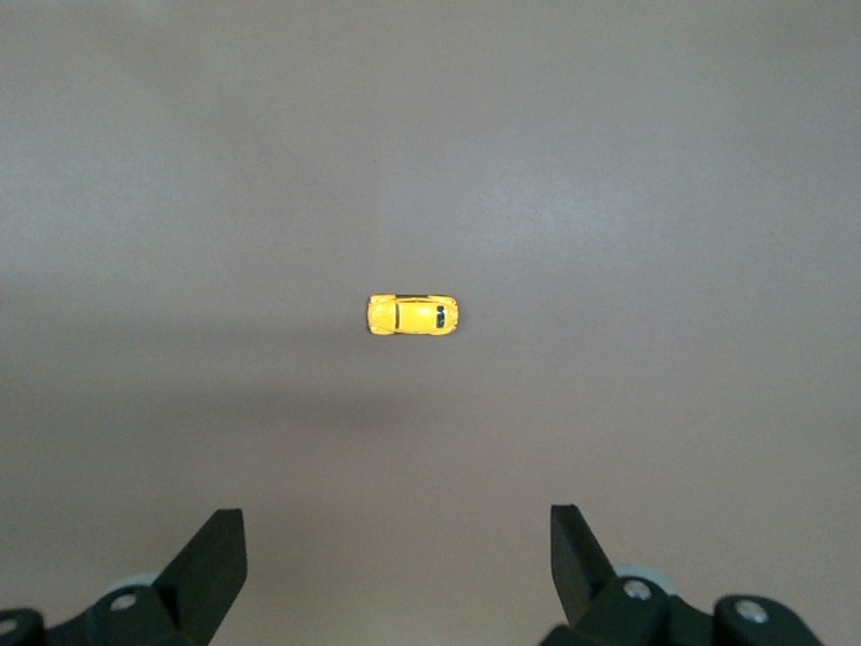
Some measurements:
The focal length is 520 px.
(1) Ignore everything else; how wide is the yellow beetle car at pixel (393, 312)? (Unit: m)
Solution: 0.043 m
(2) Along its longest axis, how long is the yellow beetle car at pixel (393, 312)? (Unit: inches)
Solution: 4.0 in
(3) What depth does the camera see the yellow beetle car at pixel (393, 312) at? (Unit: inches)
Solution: 23.2 in
